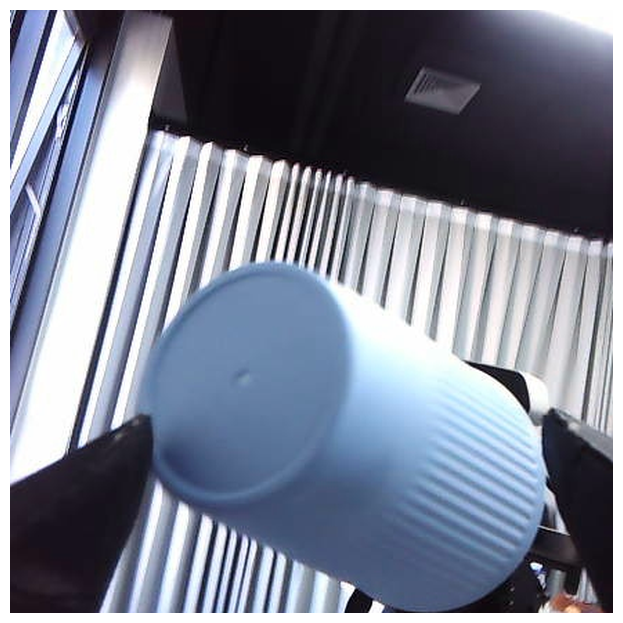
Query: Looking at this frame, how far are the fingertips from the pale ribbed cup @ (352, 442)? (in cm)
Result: approximately 1.5 centimeters
